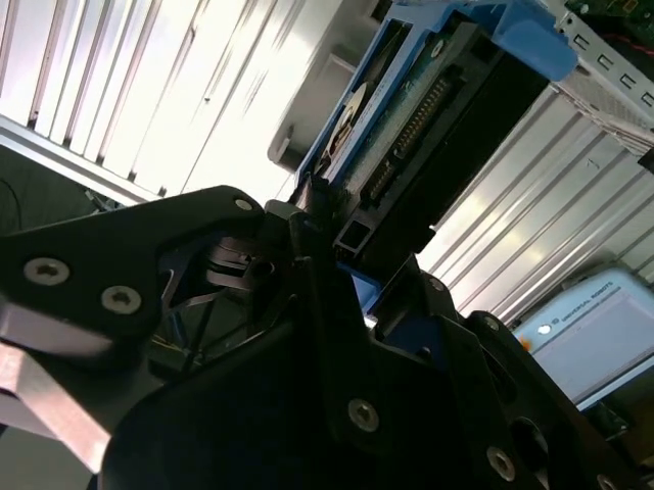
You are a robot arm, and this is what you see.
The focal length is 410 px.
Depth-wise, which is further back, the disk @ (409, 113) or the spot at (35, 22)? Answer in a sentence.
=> When the disk @ (409, 113) and the spot at (35, 22) are compared by camera distance, the farther is the spot at (35, 22).
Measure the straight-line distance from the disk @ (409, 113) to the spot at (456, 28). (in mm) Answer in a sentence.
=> Measured point to point, the disk @ (409, 113) and the spot at (456, 28) are 27 millimeters apart.
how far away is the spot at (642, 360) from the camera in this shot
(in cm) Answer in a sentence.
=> The camera is separated from the spot at (642, 360) by 61.7 centimeters.
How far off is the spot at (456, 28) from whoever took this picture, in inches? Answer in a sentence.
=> The camera sees the spot at (456, 28) at a depth of 4.4 inches.
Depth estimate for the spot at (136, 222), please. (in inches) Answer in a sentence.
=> From the viewpoint of this photo, the spot at (136, 222) is 3.3 inches away.
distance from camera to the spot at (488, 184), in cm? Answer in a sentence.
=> The spot at (488, 184) lies at roughly 49.5 centimeters from the camera.
